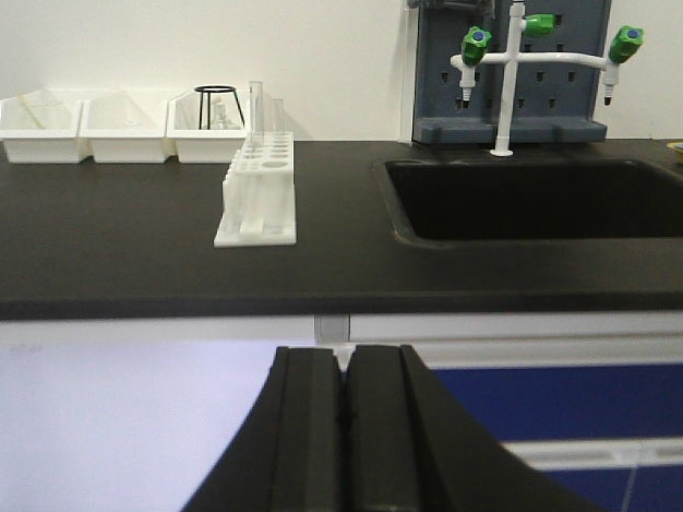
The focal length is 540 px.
Input: From the camera's point of view, is the spot at (18,230) or the spot at (652,170) farther away?
Output: The spot at (652,170)
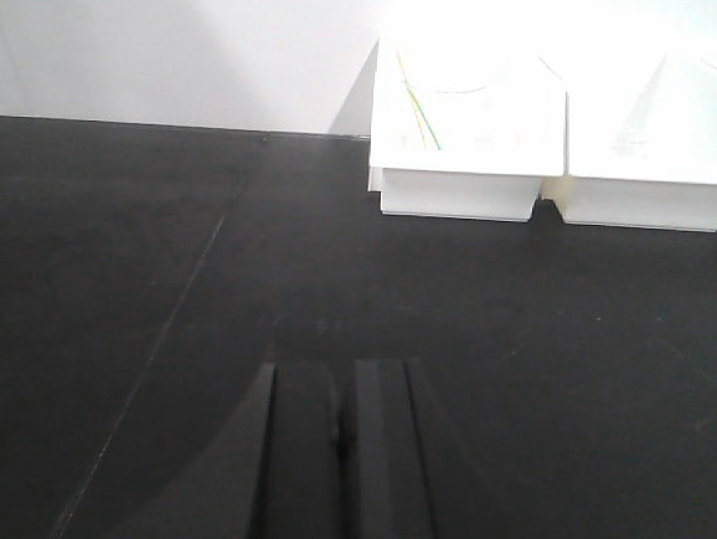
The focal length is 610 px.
Input: From the camera's point of view, is the spot at (594,497) or the spot at (279,468) farther away?
Output: The spot at (594,497)
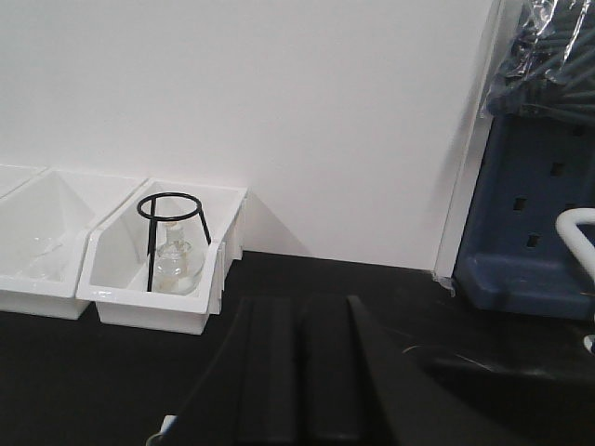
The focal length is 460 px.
Input: From the camera's point of view, is the spot at (342,248) or the spot at (429,24) farther away?
Output: The spot at (342,248)
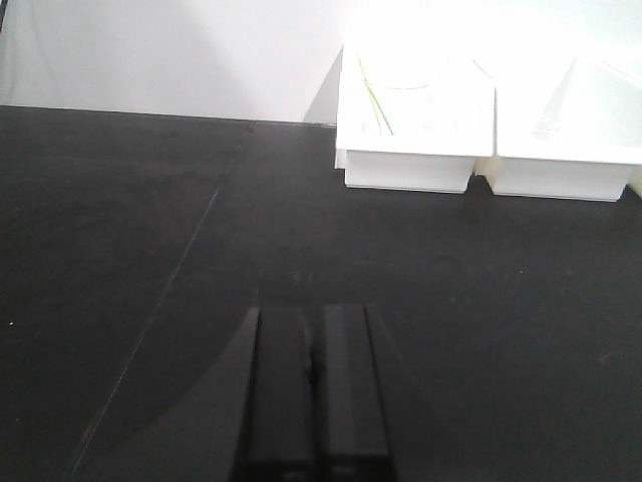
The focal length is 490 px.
Input: From the camera's point of view, is the spot at (397,78) or the spot at (134,400) farther away?
Output: The spot at (397,78)
